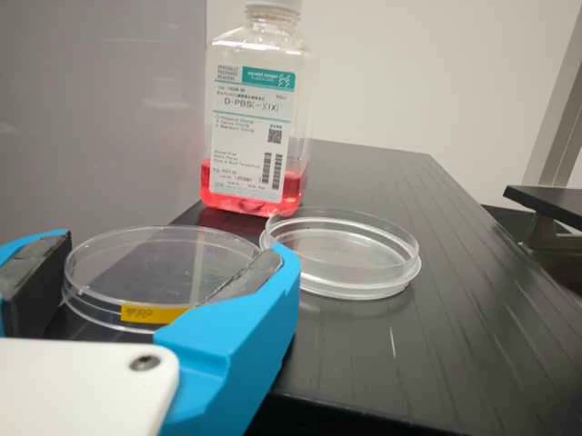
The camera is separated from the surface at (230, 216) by 30 cm.
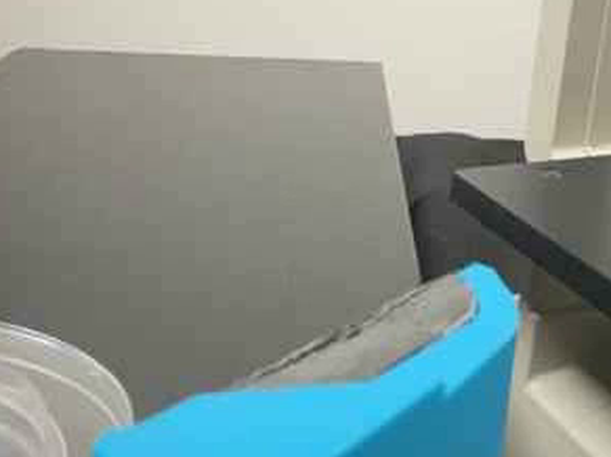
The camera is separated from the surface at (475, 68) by 116 cm.
